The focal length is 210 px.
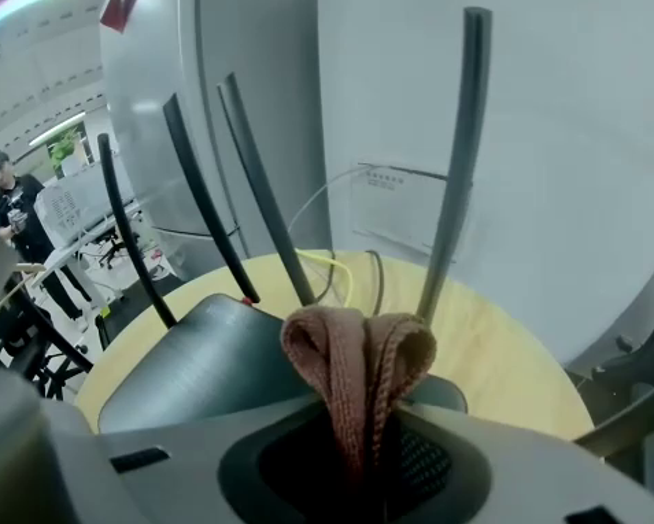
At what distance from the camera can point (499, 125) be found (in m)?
0.272

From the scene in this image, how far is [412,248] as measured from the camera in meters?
0.510

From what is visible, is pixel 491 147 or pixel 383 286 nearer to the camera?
pixel 383 286

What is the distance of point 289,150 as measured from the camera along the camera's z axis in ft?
2.086

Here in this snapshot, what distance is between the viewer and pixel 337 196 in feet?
1.991

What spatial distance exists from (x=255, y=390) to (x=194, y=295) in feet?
0.743

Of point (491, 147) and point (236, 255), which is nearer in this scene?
point (236, 255)

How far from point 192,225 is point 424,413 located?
639 millimetres

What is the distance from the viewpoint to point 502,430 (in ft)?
0.133

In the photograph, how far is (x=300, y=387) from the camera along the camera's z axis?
0.118 meters

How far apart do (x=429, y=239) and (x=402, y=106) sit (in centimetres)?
30.6

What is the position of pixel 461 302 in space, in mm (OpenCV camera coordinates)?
(158, 45, 207)

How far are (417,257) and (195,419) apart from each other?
1.749 feet

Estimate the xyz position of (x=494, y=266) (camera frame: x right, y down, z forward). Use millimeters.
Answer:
(390, 0, 390)

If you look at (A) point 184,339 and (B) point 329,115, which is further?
(B) point 329,115

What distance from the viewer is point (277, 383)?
0.121 m

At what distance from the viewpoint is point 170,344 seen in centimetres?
15.3

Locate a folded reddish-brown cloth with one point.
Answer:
(358, 344)

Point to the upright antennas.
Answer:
(457,152)
